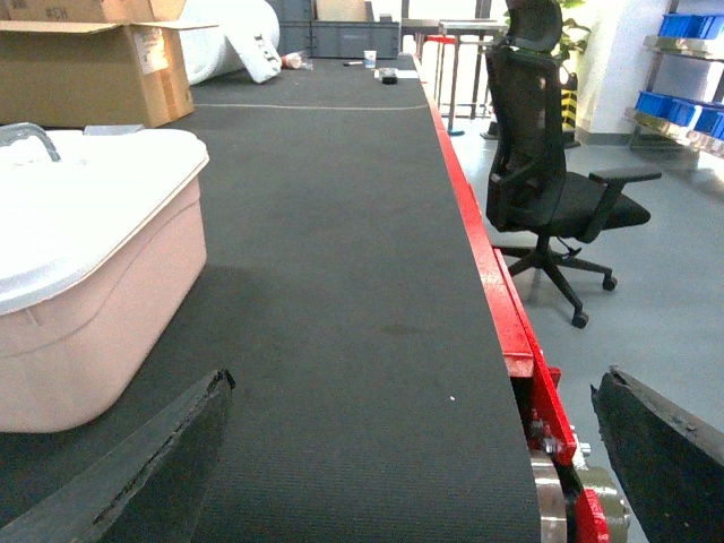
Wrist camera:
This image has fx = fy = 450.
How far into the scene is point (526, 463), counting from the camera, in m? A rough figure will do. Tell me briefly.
In camera coordinates, point (526, 463) has a depth of 0.34 m.
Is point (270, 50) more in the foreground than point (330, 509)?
nope
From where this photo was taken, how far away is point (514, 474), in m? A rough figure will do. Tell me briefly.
The depth of point (514, 474) is 0.33 m.
